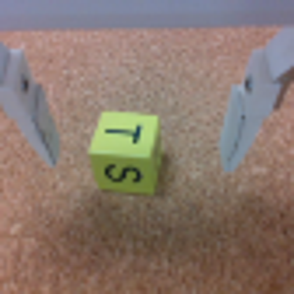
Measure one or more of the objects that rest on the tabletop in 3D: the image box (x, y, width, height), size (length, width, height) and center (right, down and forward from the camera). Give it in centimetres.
- yellow-green letter cube: [88, 112, 73, 84], [3.7, 3.5, 3.4], [-1.1, 0.5, 22.2] cm

